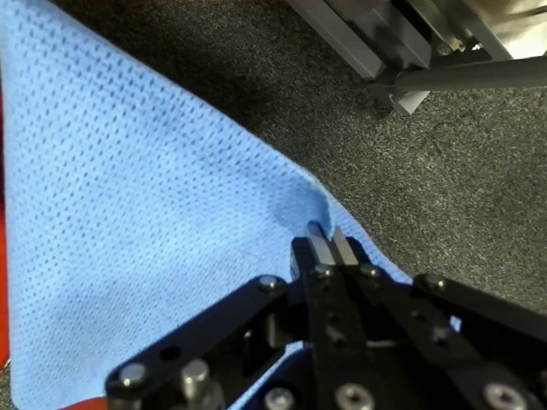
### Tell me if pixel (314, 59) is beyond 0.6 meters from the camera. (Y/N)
Y.

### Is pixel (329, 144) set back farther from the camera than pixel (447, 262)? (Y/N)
N.

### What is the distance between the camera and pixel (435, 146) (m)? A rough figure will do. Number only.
1.08

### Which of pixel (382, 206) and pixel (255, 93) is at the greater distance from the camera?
pixel (382, 206)

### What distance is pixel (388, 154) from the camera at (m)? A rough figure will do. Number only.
1.06

